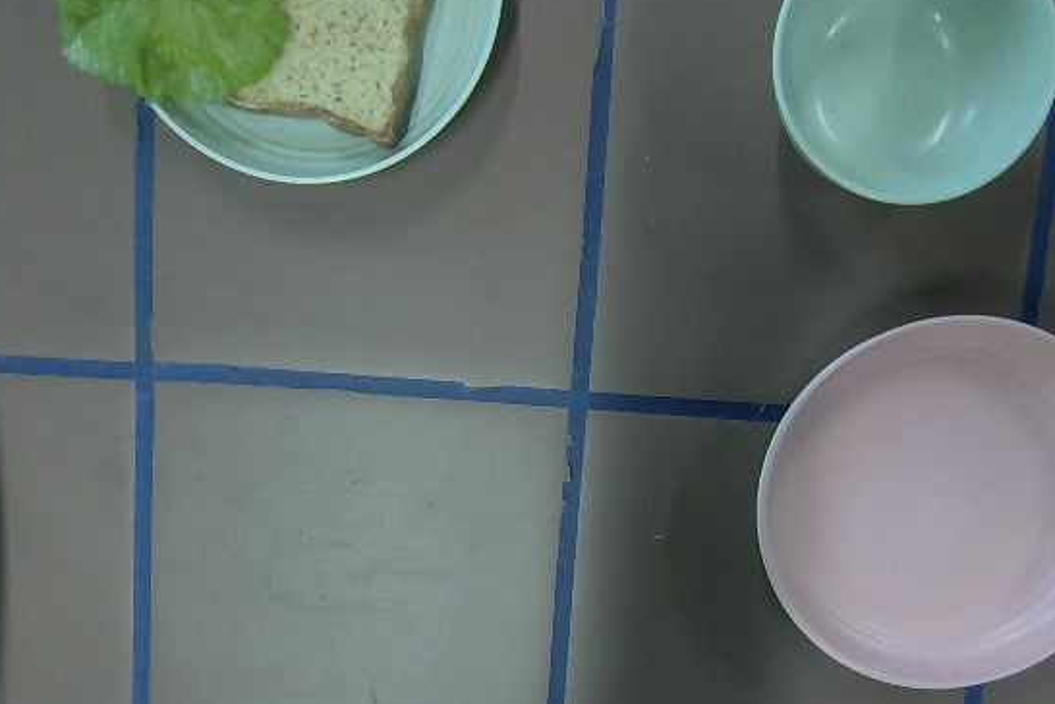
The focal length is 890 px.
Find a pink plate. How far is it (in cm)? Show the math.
Pixel: (955, 474)
Endpoints: (951, 318), (951, 685)
Apparent size = 685 - 318 = 367 px
True size ≈ 20.3 cm
Distance = focal length * true size / apparent size = 890 * 20.3 / 367 = 49.2 cm
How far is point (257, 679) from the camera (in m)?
0.52
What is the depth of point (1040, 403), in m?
0.48
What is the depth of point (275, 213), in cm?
48.3
